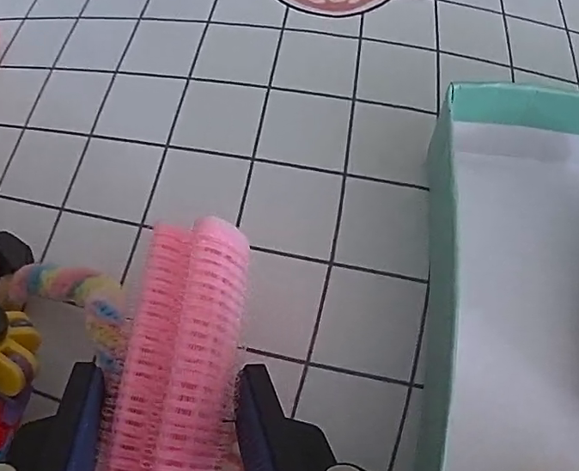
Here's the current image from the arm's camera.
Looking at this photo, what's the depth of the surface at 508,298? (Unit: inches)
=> I'd estimate 5.6 in.
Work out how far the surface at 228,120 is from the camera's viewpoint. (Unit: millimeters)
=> The surface at 228,120 sits about 171 mm away.
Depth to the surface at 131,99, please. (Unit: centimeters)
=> About 17.7 cm from the camera.
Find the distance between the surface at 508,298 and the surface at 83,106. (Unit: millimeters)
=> approx 155 mm
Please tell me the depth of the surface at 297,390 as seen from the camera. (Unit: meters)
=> Around 0.137 m.
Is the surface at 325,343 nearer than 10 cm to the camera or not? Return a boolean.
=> false
